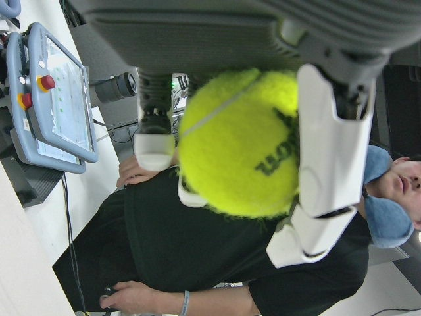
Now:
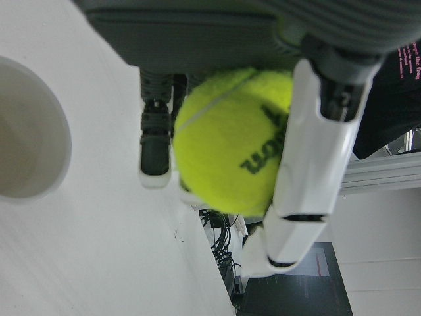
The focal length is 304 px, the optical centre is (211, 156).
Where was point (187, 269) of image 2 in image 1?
out of view
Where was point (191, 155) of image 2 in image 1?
moved
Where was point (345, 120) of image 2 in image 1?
on the gripper
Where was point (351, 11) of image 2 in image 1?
on the gripper
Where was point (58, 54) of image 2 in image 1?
out of view
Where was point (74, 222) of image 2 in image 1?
out of view
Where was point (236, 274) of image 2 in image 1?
out of view
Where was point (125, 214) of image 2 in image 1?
out of view
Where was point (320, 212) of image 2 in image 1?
on the gripper
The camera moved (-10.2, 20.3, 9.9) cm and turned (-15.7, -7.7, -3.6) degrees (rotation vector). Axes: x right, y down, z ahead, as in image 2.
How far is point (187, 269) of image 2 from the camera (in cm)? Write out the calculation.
Match in image 1: out of view, so can't triangulate
Depth: about 62.3 cm
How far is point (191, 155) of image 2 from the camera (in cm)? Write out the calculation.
Match in image 1: it moved, so can't triangulate
Depth: about 11.1 cm
